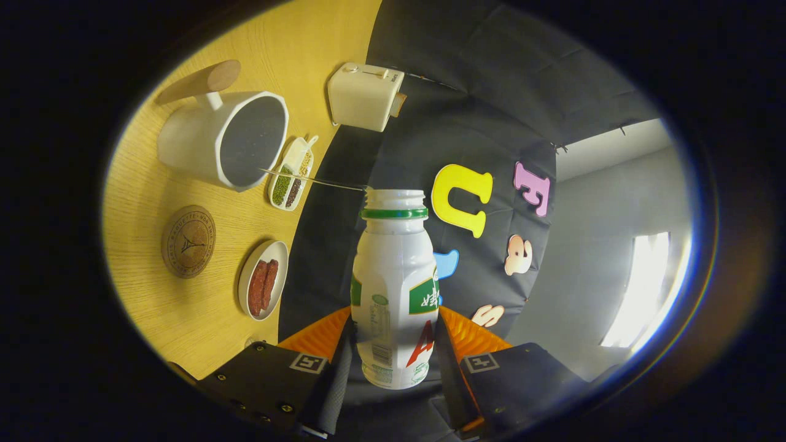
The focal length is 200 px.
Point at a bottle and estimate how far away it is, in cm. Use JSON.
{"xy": [394, 289], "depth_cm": 9.6}
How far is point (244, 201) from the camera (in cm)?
22.6
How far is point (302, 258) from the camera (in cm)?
65.8
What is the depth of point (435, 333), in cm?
11.4
